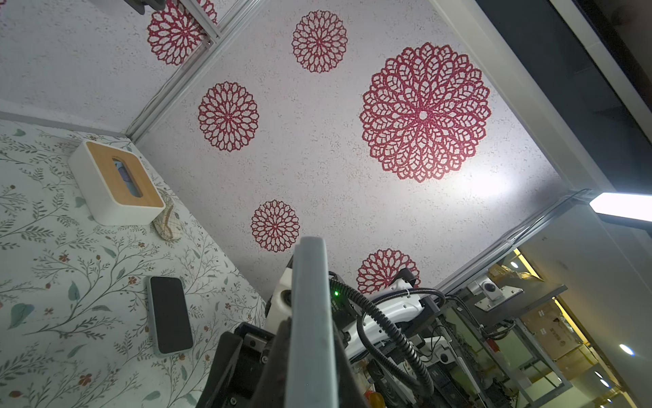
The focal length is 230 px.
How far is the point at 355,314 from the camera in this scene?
11.39 inches

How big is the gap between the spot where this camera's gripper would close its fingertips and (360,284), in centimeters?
76.2

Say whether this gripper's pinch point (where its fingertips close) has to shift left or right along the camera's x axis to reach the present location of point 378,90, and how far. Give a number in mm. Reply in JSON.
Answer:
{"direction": "right", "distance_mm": 226}

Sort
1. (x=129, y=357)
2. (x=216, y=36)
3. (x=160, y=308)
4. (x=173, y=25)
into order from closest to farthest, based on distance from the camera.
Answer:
(x=129, y=357), (x=160, y=308), (x=173, y=25), (x=216, y=36)

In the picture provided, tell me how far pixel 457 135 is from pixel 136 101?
100.5 centimetres

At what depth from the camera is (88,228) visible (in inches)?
17.30

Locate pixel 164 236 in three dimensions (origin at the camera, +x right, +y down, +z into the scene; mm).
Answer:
(-345, 78, 558)

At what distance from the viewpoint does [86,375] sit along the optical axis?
1.010 feet

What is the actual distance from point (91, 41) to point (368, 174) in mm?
760

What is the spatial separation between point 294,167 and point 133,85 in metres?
0.512

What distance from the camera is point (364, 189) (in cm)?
75.7

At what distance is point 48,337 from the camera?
0.993ft

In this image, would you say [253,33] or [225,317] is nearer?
[225,317]

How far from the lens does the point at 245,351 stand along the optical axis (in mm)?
227

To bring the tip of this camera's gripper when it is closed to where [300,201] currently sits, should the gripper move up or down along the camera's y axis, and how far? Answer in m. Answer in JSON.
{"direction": "up", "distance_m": 0.055}

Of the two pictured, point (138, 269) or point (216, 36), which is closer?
point (138, 269)

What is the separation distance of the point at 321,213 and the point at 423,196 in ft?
1.107

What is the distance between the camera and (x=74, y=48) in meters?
0.487

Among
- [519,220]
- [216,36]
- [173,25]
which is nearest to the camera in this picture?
[173,25]

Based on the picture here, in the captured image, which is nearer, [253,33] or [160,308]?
[160,308]

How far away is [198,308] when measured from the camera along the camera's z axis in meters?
0.527

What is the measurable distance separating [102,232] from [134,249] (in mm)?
64

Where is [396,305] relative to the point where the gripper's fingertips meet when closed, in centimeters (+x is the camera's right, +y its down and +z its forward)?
(16.6, 12.7, 32.5)

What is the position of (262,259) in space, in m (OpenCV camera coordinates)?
(-0.157, 0.191, 0.811)

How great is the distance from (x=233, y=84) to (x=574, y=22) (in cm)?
206.1

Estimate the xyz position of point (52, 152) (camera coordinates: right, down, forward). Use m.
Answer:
(-0.537, -0.099, 0.481)

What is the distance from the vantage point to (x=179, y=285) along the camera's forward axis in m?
0.512
